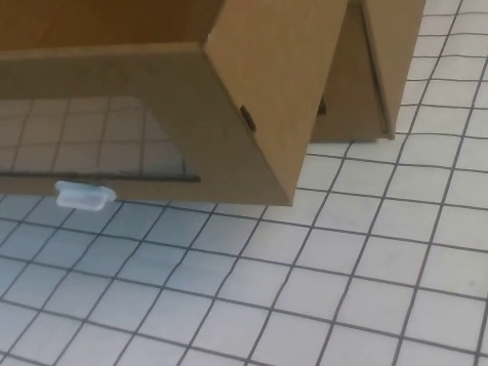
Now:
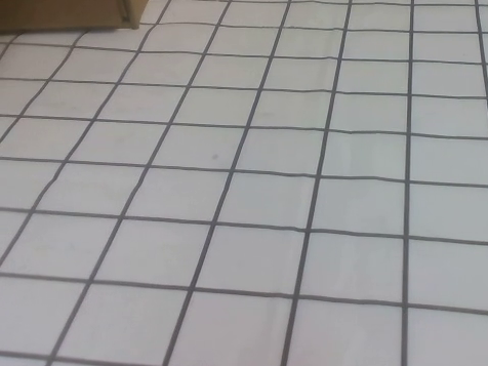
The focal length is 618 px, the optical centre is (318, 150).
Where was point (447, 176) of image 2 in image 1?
out of view
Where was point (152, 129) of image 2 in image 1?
[416, 248]
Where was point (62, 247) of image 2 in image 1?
[359, 360]
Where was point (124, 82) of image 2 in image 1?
[388, 196]
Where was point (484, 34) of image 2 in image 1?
out of view
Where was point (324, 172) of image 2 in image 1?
out of view
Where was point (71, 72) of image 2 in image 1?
[345, 184]
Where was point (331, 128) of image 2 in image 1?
out of view
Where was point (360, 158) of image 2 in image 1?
out of view
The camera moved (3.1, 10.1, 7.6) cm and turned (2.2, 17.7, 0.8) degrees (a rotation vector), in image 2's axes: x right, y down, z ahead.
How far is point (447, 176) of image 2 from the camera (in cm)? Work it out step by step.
In image 1: out of view, so can't triangulate
Depth: about 32.7 cm
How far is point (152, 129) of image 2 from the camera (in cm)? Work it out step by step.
In image 1: (416, 248)
Lens distortion: small
Corrected for the turn = (416, 248) rotated by (-2.2, -17.7, -0.8) degrees = (225, 272)
Disparity in y = 272 - 129 = 143 px
Pixels from centre = 272 - 150 = 122 px
Depth = (focal length * move down - pixels from centre * move ahead) / disparity = (618 * 10.1 - 122 * 7.6) / 143 = (6241.8 - 927.2) / 143 = 5314.6 / 143 = 37.2 cm
